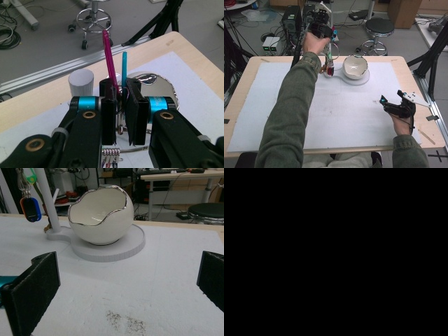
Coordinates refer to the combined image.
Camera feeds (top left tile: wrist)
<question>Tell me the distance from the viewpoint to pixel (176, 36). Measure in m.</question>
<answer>0.589</answer>
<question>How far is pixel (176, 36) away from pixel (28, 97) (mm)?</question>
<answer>548</answer>
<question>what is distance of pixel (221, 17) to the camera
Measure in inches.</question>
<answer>72.0</answer>
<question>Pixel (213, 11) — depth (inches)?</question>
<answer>73.9</answer>
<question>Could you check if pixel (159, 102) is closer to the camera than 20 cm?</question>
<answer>Yes.</answer>
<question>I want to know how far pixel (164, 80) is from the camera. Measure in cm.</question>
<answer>32.1</answer>
